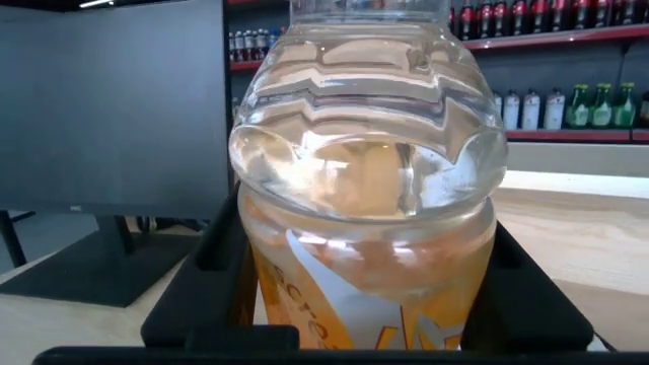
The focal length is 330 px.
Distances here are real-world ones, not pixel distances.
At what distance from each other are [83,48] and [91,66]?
2.7 centimetres

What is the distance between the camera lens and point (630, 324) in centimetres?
37.0

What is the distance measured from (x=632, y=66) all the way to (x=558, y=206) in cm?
163.7

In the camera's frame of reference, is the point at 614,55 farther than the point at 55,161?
Yes

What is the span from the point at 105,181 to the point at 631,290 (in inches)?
28.92

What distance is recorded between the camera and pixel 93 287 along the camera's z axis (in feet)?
1.630

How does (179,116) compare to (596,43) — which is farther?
(596,43)

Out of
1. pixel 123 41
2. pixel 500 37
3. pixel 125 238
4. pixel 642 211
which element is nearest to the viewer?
pixel 642 211

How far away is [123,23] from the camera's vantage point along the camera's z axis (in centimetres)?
45.3

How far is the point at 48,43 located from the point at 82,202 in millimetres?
236

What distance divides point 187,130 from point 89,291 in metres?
0.285

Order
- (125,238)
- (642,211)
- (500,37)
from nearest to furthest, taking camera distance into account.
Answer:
(642,211), (125,238), (500,37)

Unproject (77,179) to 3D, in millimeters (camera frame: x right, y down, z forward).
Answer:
(-377, -1, 505)

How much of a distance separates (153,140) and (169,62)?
0.110m

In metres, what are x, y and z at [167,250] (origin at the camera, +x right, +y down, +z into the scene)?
(-0.271, 0.122, 0.577)

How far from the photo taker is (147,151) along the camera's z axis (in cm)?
47.2

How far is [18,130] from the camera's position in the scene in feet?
1.685

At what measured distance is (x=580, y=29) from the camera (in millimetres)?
1414

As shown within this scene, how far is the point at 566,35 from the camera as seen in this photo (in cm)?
140.0

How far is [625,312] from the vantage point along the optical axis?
38.7cm

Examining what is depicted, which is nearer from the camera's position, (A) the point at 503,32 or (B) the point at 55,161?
(B) the point at 55,161

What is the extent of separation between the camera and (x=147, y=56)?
0.453m

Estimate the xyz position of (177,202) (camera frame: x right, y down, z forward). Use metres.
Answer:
(-0.206, 0.030, 0.470)
